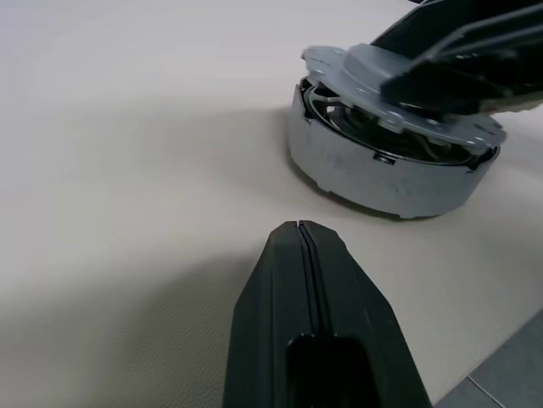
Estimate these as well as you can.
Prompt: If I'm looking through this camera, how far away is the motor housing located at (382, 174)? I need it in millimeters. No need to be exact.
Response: 123mm.

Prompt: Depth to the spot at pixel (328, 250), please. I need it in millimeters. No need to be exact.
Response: 73mm.

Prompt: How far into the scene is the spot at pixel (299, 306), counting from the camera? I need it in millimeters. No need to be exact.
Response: 59mm.

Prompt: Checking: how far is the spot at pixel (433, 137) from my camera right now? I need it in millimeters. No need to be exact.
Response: 115mm.

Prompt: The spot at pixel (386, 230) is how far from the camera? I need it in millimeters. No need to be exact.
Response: 137mm.

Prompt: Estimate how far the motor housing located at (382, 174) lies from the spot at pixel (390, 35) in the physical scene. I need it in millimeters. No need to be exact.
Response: 76mm.

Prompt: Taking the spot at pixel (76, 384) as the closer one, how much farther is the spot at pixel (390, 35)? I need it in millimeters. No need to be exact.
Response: 75mm.

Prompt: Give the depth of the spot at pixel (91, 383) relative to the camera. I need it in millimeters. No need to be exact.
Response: 80mm.

